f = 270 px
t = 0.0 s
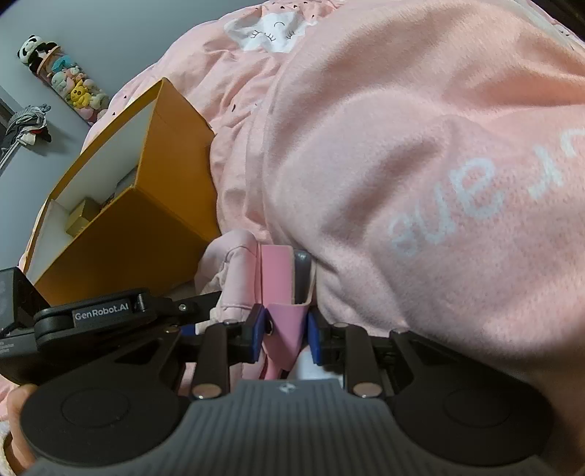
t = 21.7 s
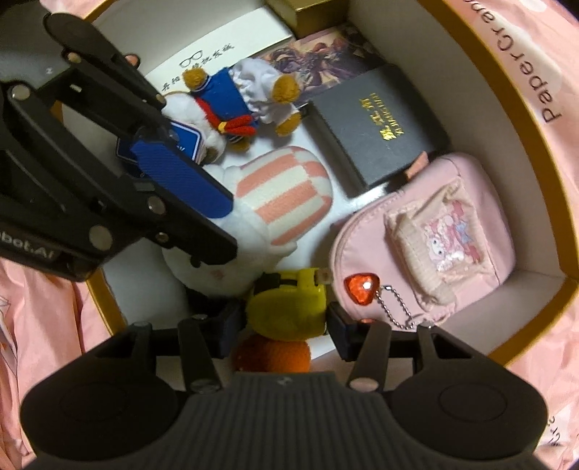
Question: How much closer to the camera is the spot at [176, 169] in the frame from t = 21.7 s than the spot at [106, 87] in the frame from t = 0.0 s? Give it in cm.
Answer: 139.9 centimeters

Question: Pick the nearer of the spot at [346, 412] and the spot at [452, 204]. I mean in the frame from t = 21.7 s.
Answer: The spot at [346, 412]

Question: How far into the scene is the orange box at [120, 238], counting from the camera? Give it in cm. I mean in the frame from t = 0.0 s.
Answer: 18.0 centimeters

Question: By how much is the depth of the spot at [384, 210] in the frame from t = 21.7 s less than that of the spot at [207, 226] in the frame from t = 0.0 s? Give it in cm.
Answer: 7.6 centimeters

